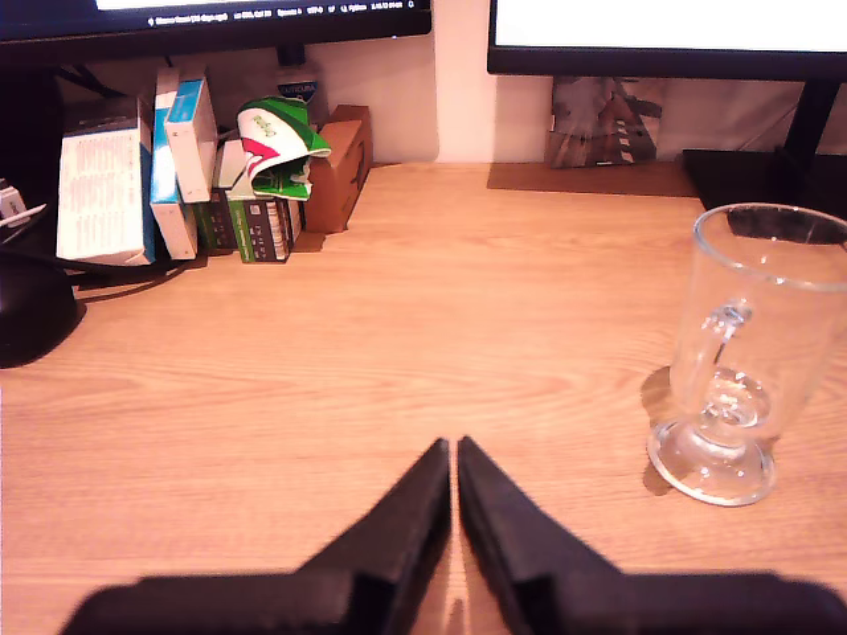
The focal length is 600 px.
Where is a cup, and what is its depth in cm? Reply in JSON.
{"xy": [765, 304], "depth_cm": 20.1}
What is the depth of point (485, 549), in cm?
9.3
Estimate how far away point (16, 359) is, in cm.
33.8
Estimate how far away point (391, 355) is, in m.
0.344
